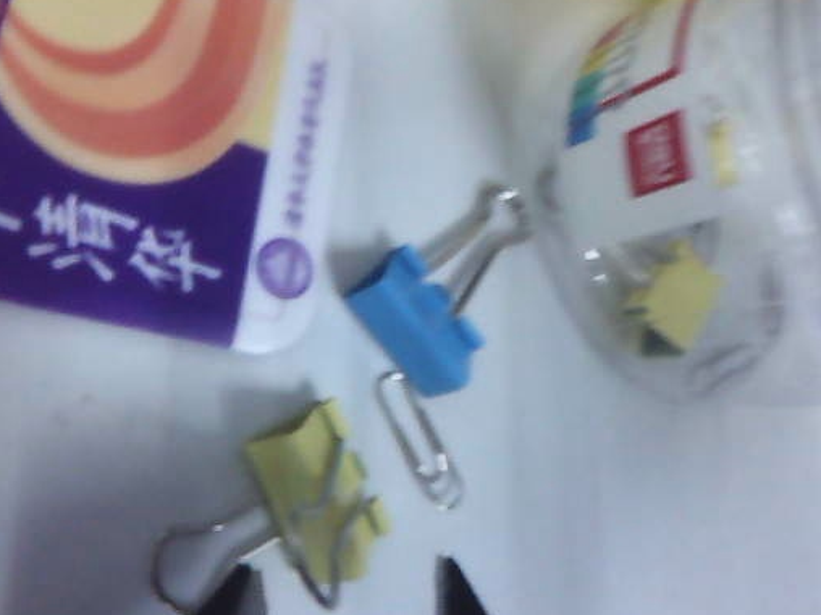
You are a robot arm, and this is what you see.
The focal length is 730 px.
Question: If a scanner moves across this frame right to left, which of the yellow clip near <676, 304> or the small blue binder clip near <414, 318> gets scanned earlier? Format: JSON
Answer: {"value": "the yellow clip"}

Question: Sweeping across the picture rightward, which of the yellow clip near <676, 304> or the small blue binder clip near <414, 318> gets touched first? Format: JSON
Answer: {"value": "the small blue binder clip"}

